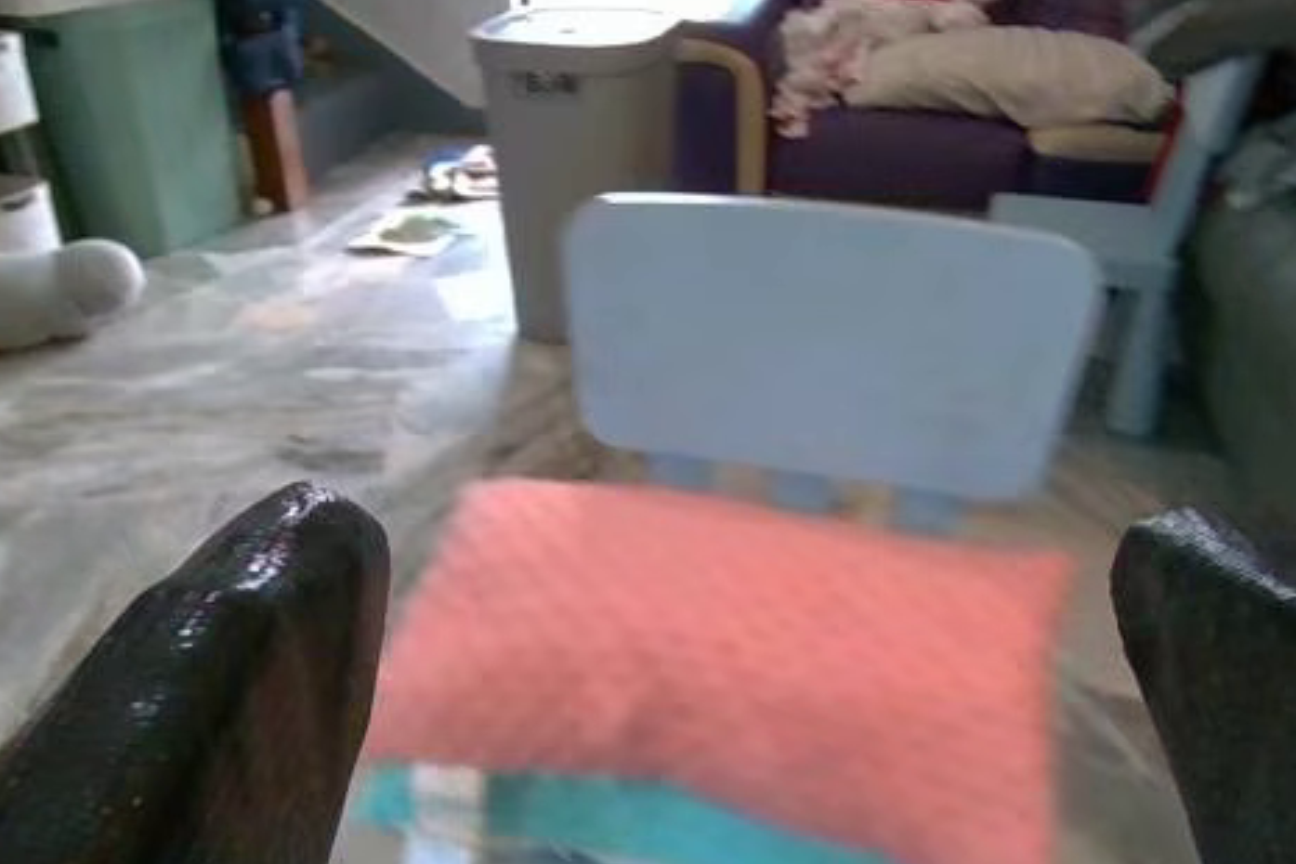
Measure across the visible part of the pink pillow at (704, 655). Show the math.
Real span ≈ 39.3 cm
Edges: (424, 582), (1050, 745)
Span in the image = √((1050 − 424)² + (745 − 582)²) = 647 px
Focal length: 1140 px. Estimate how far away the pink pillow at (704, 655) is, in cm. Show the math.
Depth = focal length × real span / span in the image = 1140 × 39.3 / 647 = 69.2 cm
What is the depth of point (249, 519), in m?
0.09
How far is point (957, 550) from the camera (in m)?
0.73
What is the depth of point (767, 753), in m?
0.62
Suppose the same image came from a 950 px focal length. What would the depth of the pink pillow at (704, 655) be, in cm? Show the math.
Depth = focal length × real span / span in the image = 950 × 39.3 / 647 = 57.7 cm
